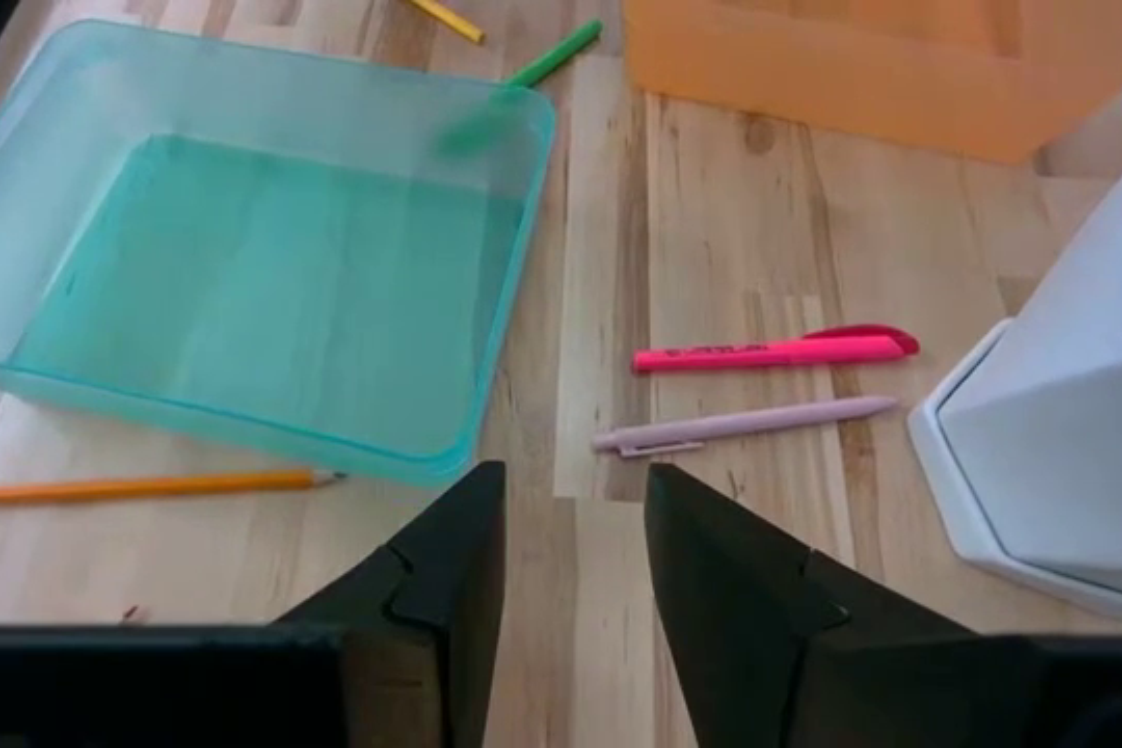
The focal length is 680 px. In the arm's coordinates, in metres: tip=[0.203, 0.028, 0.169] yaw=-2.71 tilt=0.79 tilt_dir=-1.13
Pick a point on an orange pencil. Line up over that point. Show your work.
Orange pencil: at (79, 491)
Going straight down, the gripper lands at: (557, 620)
Gap right in the image ~ -0.214 m
Gap up in the image ~ 0.054 m
Image right, in the arm's axes = (cos(yaw), sin(yaw)) = (cos(-2.71), sin(-2.71)) = (-0.908, -0.418)
Image up, in the arm's axes = (-sin(yaw), cos(yaw)) = (0.418, -0.908)
Move = gap right * image right + gap up * image up = -0.214 * (-0.908, -0.418) + 0.054 * (0.418, -0.908) = (0.217, 0.040) m
New position = tip + move = (0.203, 0.028) + (0.217, 0.040) = (0.420, 0.068) m
Distance to move = sqrt(0.217**2 + 0.040**2) = 0.221 m
Lined up already (within 0.02 m)? 0.221 >= 0.02, so no
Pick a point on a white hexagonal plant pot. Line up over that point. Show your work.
White hexagonal plant pot: at (1050, 424)
Going straight down, the gripper lands at: (557, 620)
Gap right in the image ~ 0.160 m
Gap up in the image ~ 0.049 m
Image right, in the arm's axes = (cos(yaw), sin(yaw)) = (cos(-2.71), sin(-2.71)) = (-0.908, -0.418)
Image up, in the arm's axes = (-sin(yaw), cos(yaw)) = (0.418, -0.908)
Move = gap right * image right + gap up * image up = 0.160 * (-0.908, -0.418) + 0.049 * (0.418, -0.908) = (-0.125, -0.111) m
New position = tip + move = (0.203, 0.028) + (-0.125, -0.111) = (0.078, -0.083) m
Distance to move = sqrt((-0.125)**2 + (-0.111)**2) = 0.167 m
Lined up already (within 0.02 m)? 0.167 >= 0.02, so no
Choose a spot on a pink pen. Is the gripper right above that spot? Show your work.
Pink pen: at (680, 435)
Going straight down, the gripper lands at: (557, 620)
Gap right in the image ~ 0.058 m
Gap up in the image ~ 0.080 m
Image right, in the arm's axes = (cos(yaw), sin(yaw)) = (cos(-2.71), sin(-2.71)) = (-0.908, -0.418)
Image up, in the arm's axes = (-sin(yaw), cos(yaw)) = (0.418, -0.908)
Move = gap right * image right + gap up * image up = 0.058 * (-0.908, -0.418) + 0.080 * (0.418, -0.908) = (-0.019, -0.097) m
New position = tip + move = (0.203, 0.028) + (-0.019, -0.097) = (0.184, -0.069) m
Distance to move = sqrt((-0.019)**2 + (-0.097)**2) = 0.099 m
Lined up (within 0.02 m)? 0.099 >= 0.02, so no
